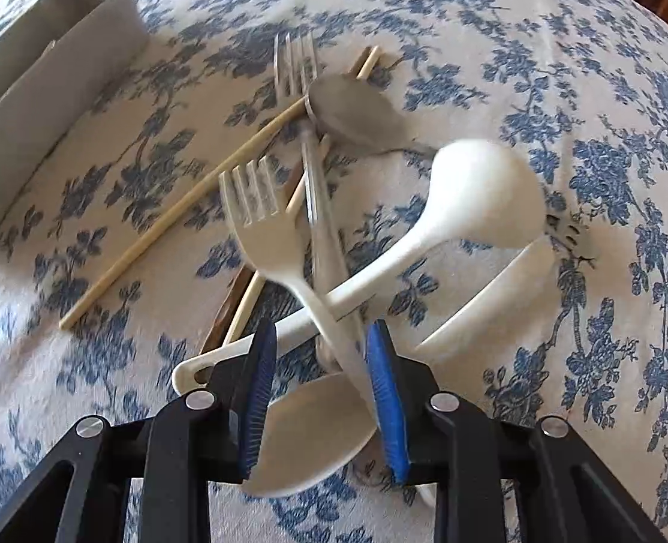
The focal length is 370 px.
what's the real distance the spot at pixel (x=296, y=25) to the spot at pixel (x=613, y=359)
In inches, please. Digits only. 10.7
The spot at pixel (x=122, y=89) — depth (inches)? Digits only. 7.5
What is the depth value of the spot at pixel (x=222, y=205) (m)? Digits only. 0.158
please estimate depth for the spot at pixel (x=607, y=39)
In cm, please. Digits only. 23.2
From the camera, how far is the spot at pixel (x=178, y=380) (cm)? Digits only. 12.3
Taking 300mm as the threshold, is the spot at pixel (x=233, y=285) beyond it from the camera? no
